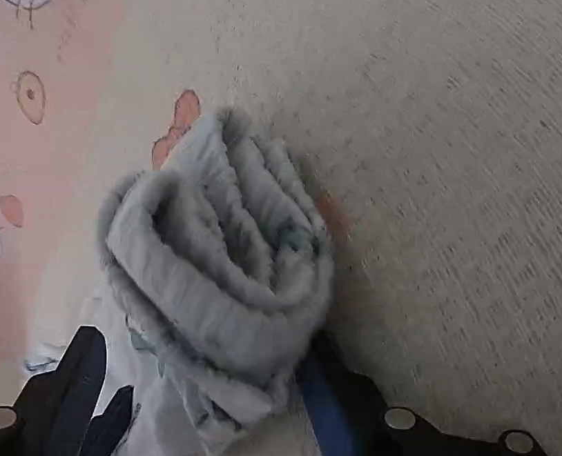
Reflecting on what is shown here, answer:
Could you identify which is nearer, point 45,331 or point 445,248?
point 445,248

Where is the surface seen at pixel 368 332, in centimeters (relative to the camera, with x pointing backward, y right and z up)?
(-12.1, 2.6, -3.1)

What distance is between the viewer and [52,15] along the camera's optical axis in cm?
36.2

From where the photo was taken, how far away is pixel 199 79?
195 mm

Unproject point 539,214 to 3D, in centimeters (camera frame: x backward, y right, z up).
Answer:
(-8.2, 5.9, 0.3)

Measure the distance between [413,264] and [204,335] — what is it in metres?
0.058

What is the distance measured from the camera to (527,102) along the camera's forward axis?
8.2 cm

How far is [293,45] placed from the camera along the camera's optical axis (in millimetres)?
143

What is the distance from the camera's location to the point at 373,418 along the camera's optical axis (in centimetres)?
8.2

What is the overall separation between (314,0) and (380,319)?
0.107m

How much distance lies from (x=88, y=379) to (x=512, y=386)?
10.1cm

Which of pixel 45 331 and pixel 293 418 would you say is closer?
pixel 293 418

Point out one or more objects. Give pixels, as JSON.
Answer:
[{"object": "bunched grey waistband", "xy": [226, 242]}]

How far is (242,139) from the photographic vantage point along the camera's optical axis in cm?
13.2

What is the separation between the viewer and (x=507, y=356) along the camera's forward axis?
87mm

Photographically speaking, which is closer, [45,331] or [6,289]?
[45,331]

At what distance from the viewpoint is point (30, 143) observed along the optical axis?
0.481 meters

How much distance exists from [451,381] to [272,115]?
0.358ft
